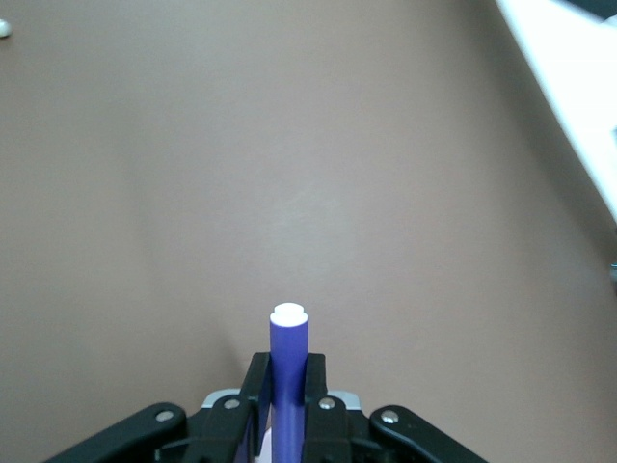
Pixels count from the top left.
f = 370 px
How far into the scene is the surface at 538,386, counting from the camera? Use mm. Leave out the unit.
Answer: 406
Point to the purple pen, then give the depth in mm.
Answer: 290,371, 155 mm
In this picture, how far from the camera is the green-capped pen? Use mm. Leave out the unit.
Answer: not found
